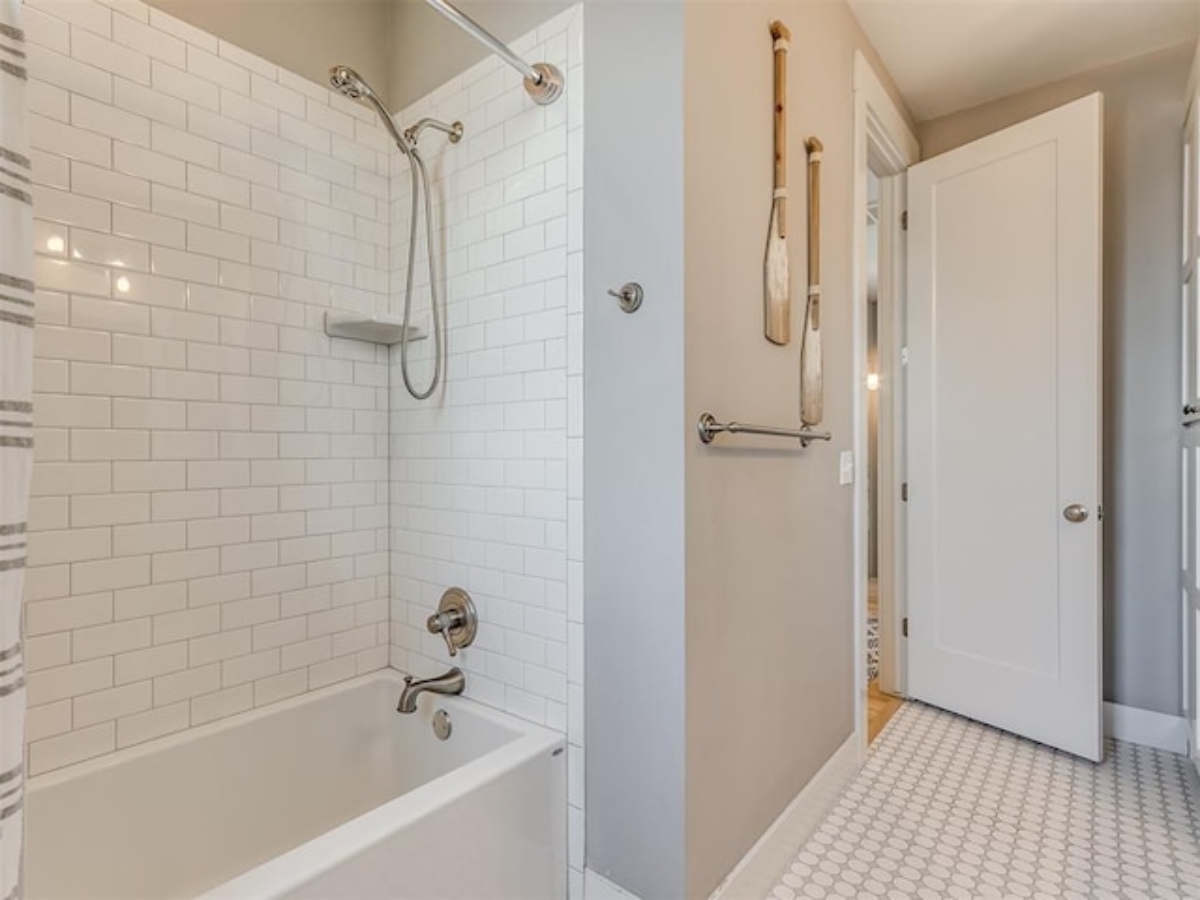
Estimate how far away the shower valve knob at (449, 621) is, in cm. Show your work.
Edges: (438, 601), (474, 641)
Real span: about 15.2 cm
Span in pixels = sqrt((474 - 438)^2 + (641 - 601)^2) = 54 px
Focal length: about 620 px
Distance from the camera = focal length * real span / span in pixels = 620 * 15.2 / 54 = 174.5 cm
